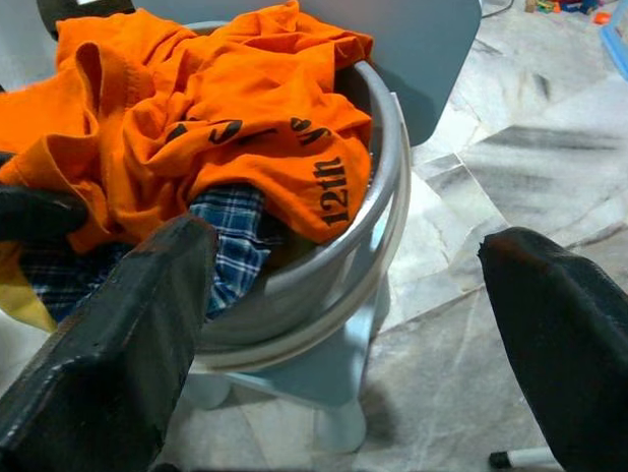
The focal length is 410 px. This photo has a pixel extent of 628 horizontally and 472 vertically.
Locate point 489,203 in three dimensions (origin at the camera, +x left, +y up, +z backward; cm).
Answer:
(-42.5, 7.7, -99.0)

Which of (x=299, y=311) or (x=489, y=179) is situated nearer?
(x=299, y=311)

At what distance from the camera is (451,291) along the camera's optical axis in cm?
87.7

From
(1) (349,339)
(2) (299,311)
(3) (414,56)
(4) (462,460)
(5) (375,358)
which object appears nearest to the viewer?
(2) (299,311)

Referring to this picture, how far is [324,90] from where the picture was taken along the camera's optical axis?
32.7 centimetres

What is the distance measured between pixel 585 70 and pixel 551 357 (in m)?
1.509

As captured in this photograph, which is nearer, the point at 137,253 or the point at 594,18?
the point at 137,253

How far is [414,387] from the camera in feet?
2.563

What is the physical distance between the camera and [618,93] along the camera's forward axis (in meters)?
1.181

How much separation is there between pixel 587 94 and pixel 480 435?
1.028 metres

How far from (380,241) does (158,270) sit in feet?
1.036

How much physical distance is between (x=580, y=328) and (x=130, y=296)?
0.071 meters

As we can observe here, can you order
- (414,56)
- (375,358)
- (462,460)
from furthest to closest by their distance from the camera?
(375,358)
(462,460)
(414,56)

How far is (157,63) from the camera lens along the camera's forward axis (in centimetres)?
32.1

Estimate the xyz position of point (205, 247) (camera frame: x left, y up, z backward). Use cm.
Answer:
(2.5, -0.3, -9.4)

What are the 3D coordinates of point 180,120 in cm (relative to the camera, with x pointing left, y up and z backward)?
(8.6, 7.5, -26.5)

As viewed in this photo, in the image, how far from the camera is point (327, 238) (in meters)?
0.265

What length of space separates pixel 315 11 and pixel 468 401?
69.9cm

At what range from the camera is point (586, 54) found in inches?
50.56

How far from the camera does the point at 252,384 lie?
547 mm

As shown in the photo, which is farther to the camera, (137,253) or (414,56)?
(414,56)

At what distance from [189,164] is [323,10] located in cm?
26.2

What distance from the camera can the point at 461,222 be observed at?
38.01 inches
